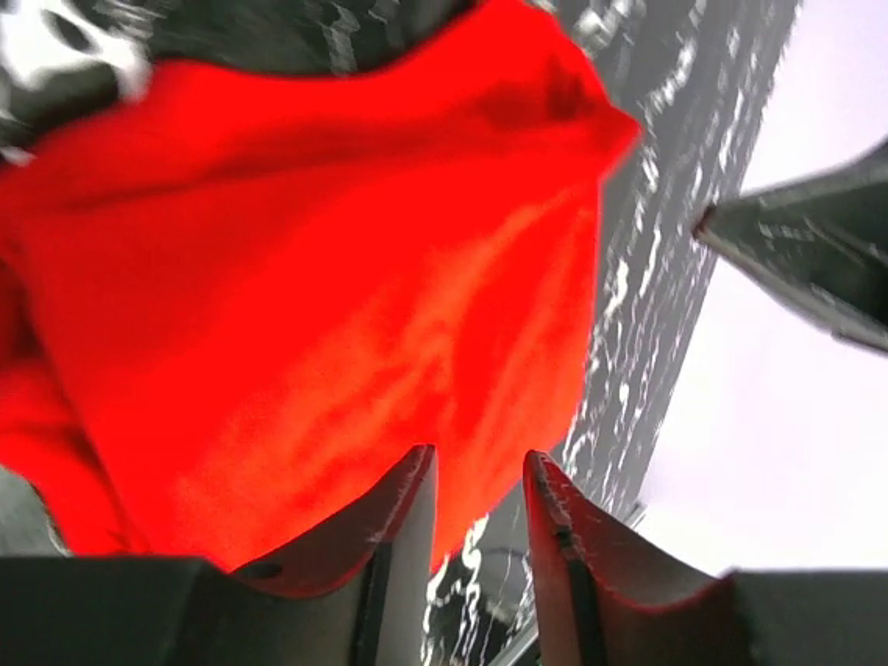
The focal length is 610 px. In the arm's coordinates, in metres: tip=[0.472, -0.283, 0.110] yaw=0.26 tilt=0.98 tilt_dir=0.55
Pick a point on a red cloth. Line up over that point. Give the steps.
Red cloth: at (298, 281)
Going straight down, the gripper lands at: (305, 370)
Offset right in the picture ≈ 0.005 m
Offset up in the picture ≈ 0.027 m
Picture right, in the arm's axes = (cos(yaw), sin(yaw)) = (cos(0.26), sin(0.26)) = (0.966, 0.257)
Picture up, in the arm's axes = (-sin(yaw), cos(yaw)) = (-0.257, 0.966)
Move = offset right · picture right + offset up · picture up = 0.005 · (0.966, 0.257) + 0.027 · (-0.257, 0.966) = (-0.002, 0.027) m
Goal = tip + move = (0.472, -0.283) + (-0.002, 0.027) = (0.470, -0.256) m
Distance to move = √((-0.002)² + 0.027²) = 0.027 m
Already lined up (within 0.02 m)? 0.027 ≥ 0.02, so no
